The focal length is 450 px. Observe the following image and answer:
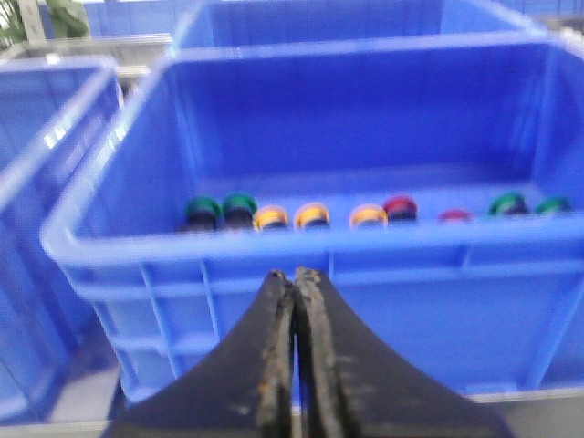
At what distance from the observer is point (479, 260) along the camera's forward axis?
0.758 feet

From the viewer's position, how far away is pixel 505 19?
0.55m

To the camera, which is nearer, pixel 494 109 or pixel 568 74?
pixel 568 74

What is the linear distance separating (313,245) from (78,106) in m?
0.26

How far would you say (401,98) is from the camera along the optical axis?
0.51m

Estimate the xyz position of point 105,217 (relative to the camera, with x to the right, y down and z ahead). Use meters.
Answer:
(-0.115, 0.012, 0.276)

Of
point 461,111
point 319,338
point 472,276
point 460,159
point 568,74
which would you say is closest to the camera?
point 319,338

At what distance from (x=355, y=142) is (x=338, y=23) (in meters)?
0.33

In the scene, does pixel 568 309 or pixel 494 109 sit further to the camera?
pixel 494 109

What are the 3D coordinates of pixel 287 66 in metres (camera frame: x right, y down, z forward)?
(-0.005, -0.141, 0.478)

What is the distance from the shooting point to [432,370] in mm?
294

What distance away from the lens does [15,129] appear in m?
0.51

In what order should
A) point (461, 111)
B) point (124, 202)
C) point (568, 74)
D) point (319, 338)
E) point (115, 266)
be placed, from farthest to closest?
point (461, 111) → point (568, 74) → point (124, 202) → point (115, 266) → point (319, 338)

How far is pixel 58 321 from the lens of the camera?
1.049ft

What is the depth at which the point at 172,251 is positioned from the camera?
21.6 cm

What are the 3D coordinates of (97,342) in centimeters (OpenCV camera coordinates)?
(-15.1, 11.1, 34.8)

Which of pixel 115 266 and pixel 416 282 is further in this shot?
pixel 416 282

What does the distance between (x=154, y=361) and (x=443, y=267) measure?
0.591 ft

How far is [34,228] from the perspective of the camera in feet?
0.97

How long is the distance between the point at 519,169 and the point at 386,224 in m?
0.21

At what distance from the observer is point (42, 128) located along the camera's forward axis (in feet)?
1.66

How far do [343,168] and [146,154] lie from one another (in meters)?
0.26

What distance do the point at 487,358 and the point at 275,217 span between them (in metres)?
0.23
